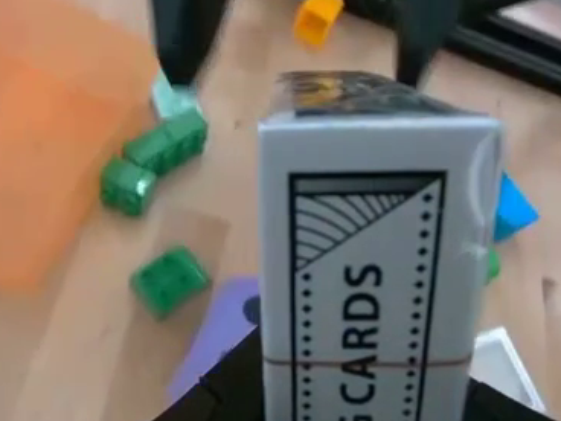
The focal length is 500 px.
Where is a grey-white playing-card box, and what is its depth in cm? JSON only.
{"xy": [381, 290], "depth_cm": 5.1}
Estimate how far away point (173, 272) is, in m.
0.318
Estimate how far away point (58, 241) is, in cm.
32.2
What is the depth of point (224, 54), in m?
0.437
